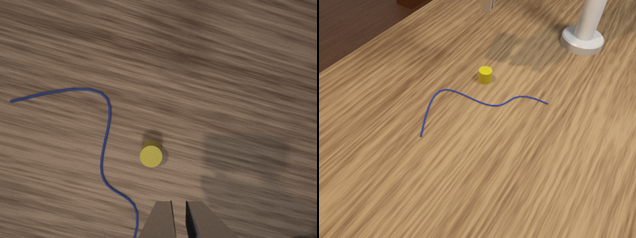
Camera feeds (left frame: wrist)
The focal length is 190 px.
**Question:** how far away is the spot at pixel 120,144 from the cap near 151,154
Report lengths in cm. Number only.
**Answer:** 4.5

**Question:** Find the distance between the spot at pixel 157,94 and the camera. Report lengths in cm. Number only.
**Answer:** 21.8

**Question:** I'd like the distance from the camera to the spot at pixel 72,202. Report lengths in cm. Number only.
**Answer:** 23.5

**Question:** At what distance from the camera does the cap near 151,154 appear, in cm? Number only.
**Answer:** 20.2

